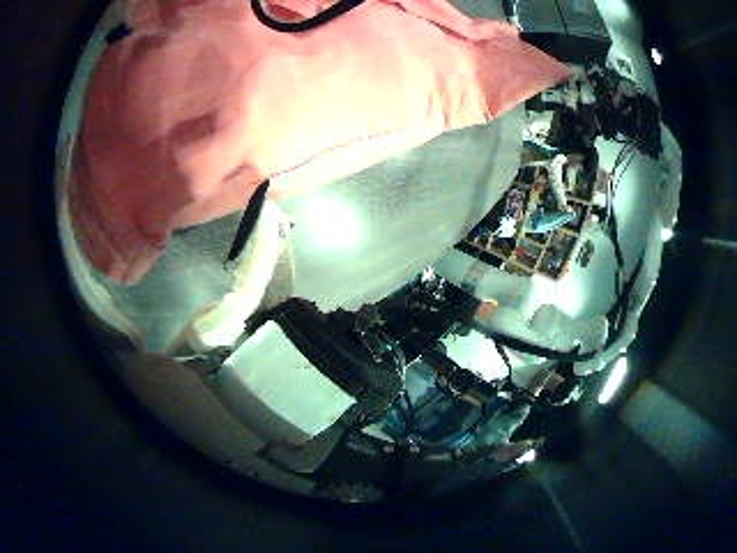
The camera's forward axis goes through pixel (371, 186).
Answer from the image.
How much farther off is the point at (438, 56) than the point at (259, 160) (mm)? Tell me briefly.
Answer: Roughly 74 millimeters.
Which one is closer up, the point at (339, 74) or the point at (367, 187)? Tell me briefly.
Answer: The point at (339, 74) is nearer the lens.
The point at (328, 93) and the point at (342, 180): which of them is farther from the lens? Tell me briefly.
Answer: Probably the point at (342, 180).
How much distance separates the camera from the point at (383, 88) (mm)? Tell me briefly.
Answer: Approximately 144 millimeters.
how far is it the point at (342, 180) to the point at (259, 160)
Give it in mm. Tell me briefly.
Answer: Around 77 millimeters.
